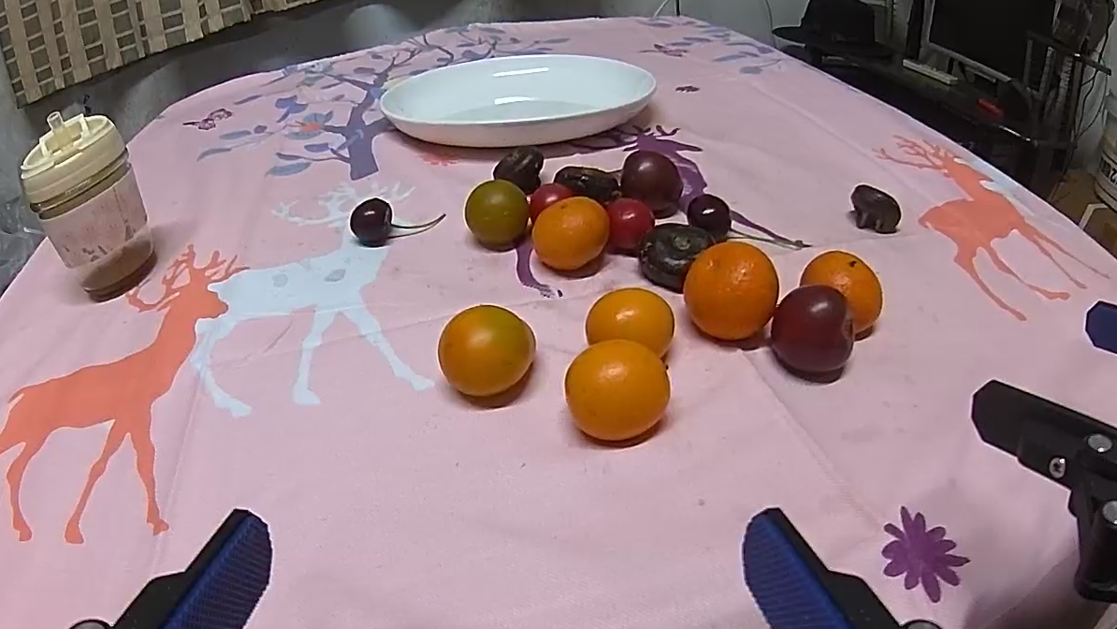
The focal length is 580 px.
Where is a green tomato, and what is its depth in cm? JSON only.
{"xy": [498, 213], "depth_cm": 31.6}
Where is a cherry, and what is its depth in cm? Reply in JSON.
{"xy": [371, 220], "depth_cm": 33.9}
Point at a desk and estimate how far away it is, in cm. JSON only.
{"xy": [421, 583], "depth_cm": 17.4}
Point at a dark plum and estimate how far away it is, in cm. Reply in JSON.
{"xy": [811, 330], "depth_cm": 21.5}
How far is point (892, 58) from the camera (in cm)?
99.9
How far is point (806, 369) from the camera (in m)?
0.221
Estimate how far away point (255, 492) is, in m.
0.209
